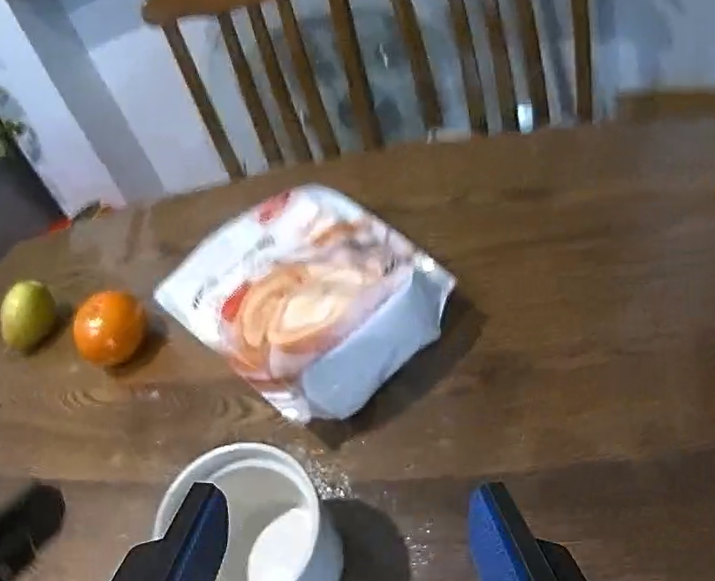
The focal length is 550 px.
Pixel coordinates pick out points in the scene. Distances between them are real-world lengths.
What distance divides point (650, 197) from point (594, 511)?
0.836 ft

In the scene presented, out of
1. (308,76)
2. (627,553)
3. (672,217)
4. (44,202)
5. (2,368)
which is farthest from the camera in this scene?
(44,202)

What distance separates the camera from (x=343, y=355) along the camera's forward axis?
283 millimetres

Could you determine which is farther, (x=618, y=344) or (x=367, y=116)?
(x=367, y=116)

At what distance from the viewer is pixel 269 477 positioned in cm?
25.3

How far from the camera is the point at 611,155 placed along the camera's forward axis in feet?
1.394

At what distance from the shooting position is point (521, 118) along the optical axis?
43.19 inches

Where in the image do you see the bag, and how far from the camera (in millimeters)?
[308, 301], 311 millimeters

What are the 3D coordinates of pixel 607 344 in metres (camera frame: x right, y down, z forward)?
(0.151, 0.029, 0.304)

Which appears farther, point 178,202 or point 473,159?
point 178,202

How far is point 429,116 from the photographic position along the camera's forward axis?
1.093 meters

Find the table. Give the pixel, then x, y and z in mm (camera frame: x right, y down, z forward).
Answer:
(577,297), at (142, 2, 333)

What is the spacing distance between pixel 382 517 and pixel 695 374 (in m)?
0.198

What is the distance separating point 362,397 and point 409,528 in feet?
0.258

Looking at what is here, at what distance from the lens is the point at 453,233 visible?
1.326 feet

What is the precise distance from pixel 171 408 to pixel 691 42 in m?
1.350

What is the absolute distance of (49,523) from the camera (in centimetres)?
13.4

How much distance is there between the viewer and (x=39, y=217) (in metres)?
1.375

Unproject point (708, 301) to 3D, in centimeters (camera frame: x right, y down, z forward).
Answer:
(22.7, 0.1, 30.2)

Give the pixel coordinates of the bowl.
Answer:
[268,545]
